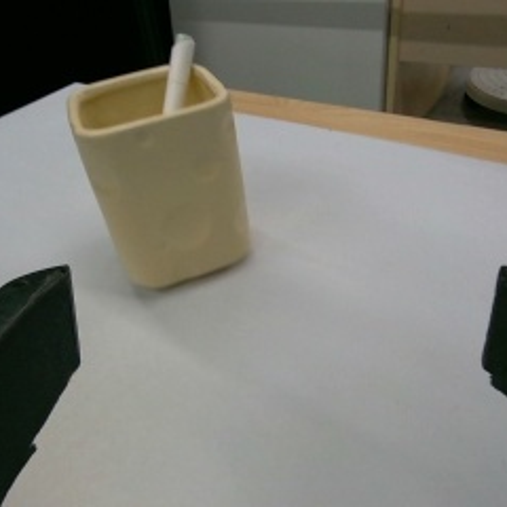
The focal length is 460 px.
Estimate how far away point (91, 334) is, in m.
0.266
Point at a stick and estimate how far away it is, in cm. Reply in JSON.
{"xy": [178, 68], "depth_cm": 26.2}
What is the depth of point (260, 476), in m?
0.191
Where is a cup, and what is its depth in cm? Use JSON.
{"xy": [163, 176], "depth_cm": 23.4}
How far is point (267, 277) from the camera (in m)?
0.284
